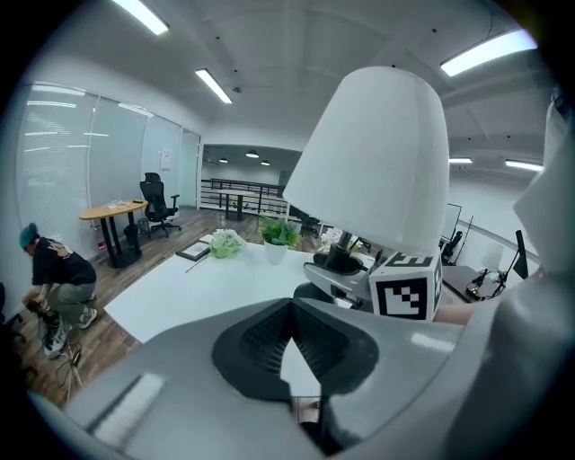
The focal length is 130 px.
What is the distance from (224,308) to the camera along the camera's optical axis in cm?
30.9

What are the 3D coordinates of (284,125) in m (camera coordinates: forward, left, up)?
(3.167, 0.126, 2.933)

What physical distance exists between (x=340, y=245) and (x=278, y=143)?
4088mm

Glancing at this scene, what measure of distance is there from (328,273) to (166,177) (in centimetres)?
391.5

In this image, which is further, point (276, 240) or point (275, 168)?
point (275, 168)

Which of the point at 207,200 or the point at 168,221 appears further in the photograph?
the point at 207,200

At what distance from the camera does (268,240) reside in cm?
52.9

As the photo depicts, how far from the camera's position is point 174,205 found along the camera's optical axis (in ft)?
7.151

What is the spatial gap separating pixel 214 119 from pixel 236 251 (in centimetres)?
474.9

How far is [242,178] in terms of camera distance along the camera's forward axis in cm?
448.3

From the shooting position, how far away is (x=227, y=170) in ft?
14.186

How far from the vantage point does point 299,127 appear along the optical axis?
317.2cm

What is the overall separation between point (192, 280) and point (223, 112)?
4.795 m

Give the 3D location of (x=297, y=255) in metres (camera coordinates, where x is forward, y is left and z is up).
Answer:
(0.660, -0.044, -0.120)

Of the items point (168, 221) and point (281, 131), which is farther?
point (281, 131)

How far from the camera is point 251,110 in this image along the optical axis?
2.967m

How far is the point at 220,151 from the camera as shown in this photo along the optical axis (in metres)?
4.009
